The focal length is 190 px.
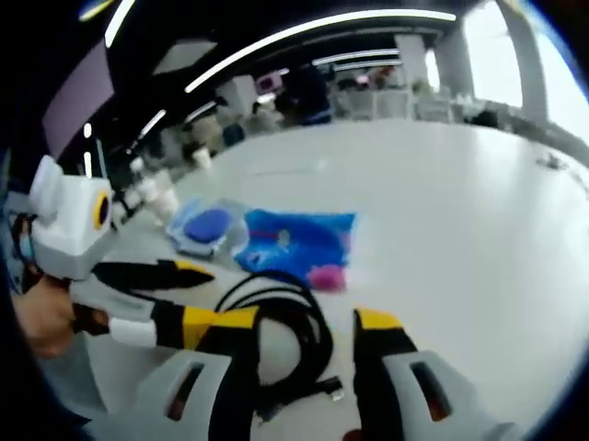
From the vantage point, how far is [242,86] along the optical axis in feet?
12.87

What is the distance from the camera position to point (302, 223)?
20.9cm

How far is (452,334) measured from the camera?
3.84 inches

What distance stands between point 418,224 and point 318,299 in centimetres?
14.4

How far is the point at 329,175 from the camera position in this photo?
14.42 inches

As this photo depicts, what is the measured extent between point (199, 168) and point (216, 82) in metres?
4.65

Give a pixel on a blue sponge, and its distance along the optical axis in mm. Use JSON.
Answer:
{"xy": [209, 226], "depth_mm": 294}

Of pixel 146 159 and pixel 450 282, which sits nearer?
pixel 450 282

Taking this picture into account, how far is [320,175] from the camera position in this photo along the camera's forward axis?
0.37 metres

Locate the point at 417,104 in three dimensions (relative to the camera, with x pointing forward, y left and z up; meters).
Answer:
(2.127, -1.689, 1.782)

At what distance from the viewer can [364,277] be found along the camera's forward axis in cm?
16.9

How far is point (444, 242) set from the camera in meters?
0.17

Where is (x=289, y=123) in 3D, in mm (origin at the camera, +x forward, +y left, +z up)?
(2233, 177, 1273)

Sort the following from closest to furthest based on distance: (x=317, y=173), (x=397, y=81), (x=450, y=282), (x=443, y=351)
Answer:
1. (x=443, y=351)
2. (x=450, y=282)
3. (x=317, y=173)
4. (x=397, y=81)

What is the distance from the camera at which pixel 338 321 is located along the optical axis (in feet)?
0.46

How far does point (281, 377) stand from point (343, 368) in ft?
0.15

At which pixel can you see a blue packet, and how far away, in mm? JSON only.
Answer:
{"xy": [299, 242], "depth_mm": 210}

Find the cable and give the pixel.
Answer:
(293, 335)

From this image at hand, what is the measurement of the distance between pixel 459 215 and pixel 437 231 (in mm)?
52

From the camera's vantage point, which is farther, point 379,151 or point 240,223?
point 379,151
